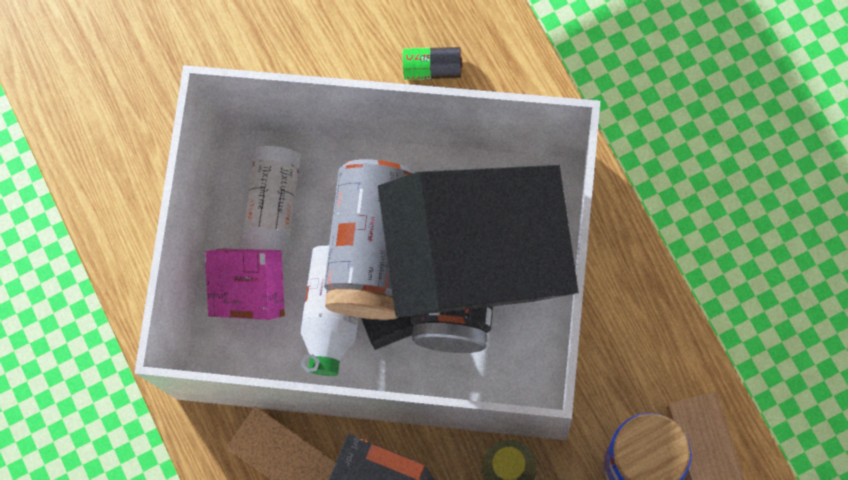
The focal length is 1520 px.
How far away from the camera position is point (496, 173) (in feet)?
4.426

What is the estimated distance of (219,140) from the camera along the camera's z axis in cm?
161.1

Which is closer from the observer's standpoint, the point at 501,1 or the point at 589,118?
the point at 589,118

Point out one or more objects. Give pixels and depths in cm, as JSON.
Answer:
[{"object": "jar", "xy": [360, 242], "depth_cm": 140.3}]

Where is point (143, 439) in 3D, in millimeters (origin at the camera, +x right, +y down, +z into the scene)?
(-415, 295, 2251)

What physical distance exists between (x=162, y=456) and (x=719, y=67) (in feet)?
3.369

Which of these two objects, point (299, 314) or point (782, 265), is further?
point (782, 265)

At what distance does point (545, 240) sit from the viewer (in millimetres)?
1369

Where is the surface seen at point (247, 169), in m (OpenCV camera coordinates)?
(-0.187, -0.075, 1.608)

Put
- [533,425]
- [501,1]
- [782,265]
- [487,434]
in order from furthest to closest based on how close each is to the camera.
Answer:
[782,265], [501,1], [487,434], [533,425]

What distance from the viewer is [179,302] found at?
1505 mm

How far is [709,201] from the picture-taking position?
7.490 feet

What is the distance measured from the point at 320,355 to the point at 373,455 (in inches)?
6.16

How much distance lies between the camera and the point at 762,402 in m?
2.205

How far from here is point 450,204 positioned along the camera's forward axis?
131.5 centimetres

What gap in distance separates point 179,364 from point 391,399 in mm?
269

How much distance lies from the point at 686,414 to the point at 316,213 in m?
0.432

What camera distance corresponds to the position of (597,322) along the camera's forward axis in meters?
1.547
